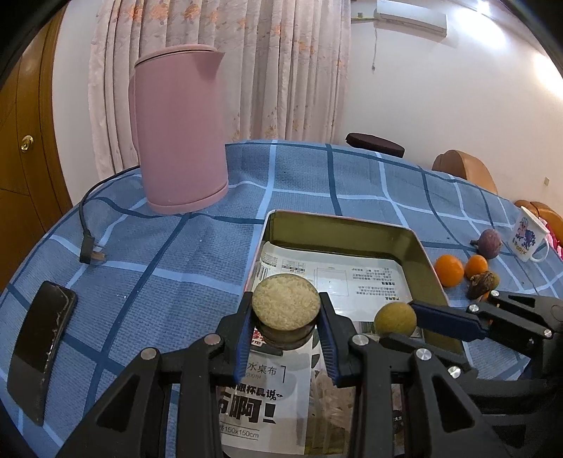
Prompt: Which is nearest the camera out of the spot at pixel column 182, row 358 and the cut fruit at column 286, row 305?
Response: the spot at pixel column 182, row 358

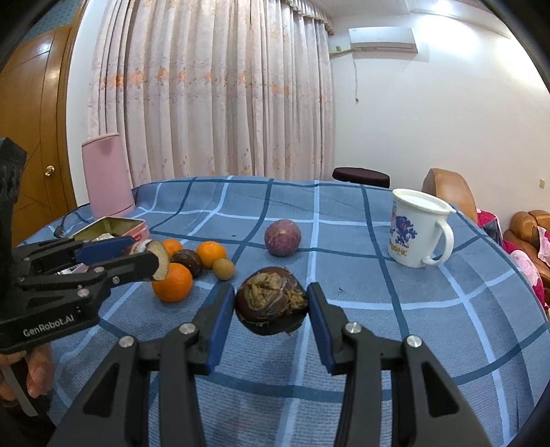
Prompt: Which is nearest the camera out of the small tan fruit at column 223, row 268 and the spot at pixel column 142, row 212?
Response: the small tan fruit at column 223, row 268

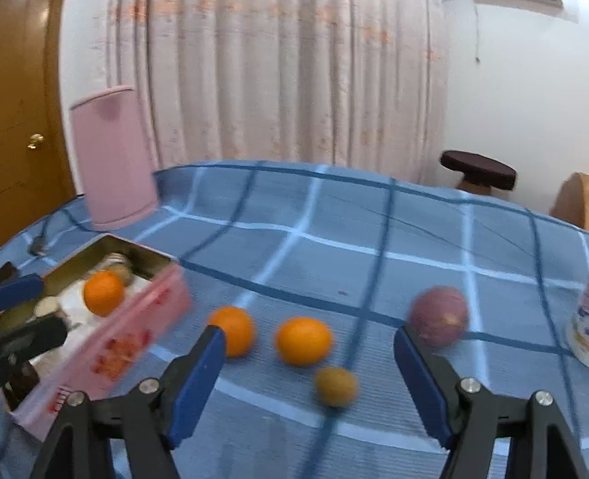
Prompt: Which is nearest the camera out of the stool at column 478, row 172 and the pink metal tin at column 135, row 338?
Response: the pink metal tin

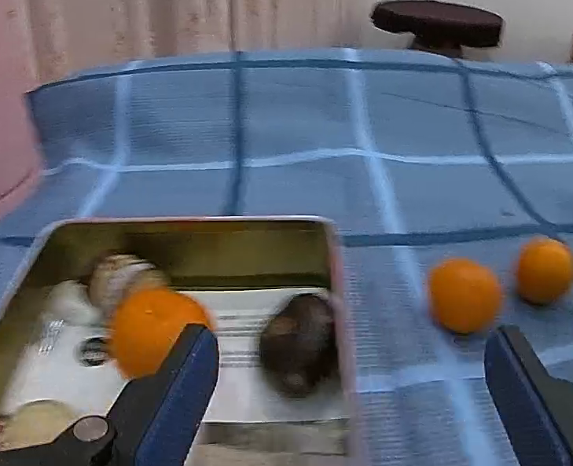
Prompt: Which is nearest the camera out of the spot at pixel column 343, row 142 and the pink metal tin at column 239, row 464?
Response: the pink metal tin at column 239, row 464

